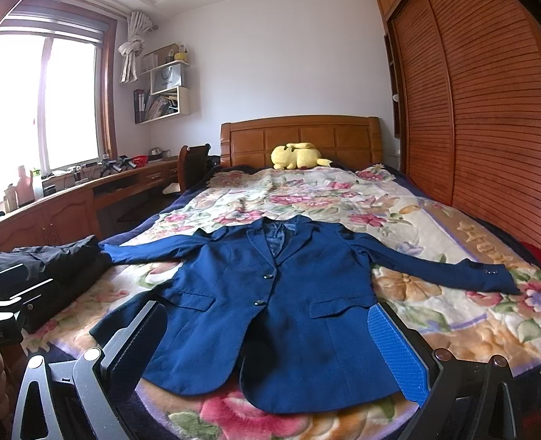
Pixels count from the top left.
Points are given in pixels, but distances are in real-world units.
Let me check the distance from the spot at pixel (342, 38) to the spot at pixel (416, 99).
Answer:
41.1 inches
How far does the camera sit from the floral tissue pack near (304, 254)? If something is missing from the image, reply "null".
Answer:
null
Is it the spot at pixel (130, 310) or the spot at pixel (338, 178) that's farther from the camera?
Answer:
the spot at pixel (338, 178)
Find a dark blue two-button suit jacket and give the pixel. If something is missing from the image, reply "null".
Answer:
(269, 304)
